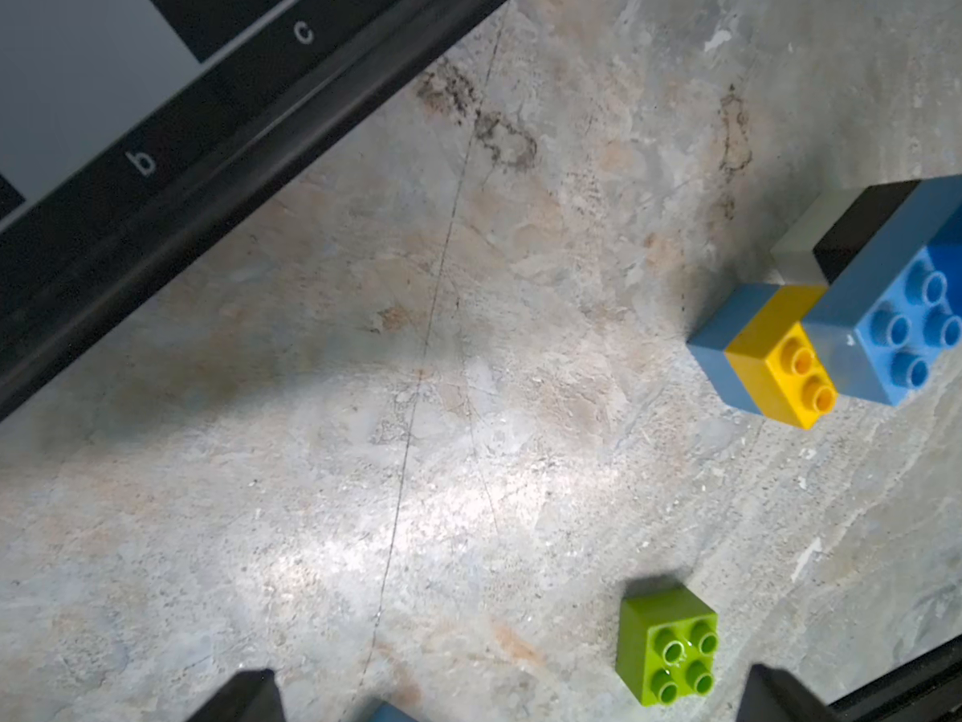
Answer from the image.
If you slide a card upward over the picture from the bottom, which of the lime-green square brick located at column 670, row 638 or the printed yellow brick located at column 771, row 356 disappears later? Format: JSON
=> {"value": "the printed yellow brick"}
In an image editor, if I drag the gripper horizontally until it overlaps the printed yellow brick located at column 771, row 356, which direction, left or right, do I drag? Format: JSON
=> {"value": "right"}
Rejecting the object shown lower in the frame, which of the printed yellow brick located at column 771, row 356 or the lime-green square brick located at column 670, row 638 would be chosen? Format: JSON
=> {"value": "the printed yellow brick"}
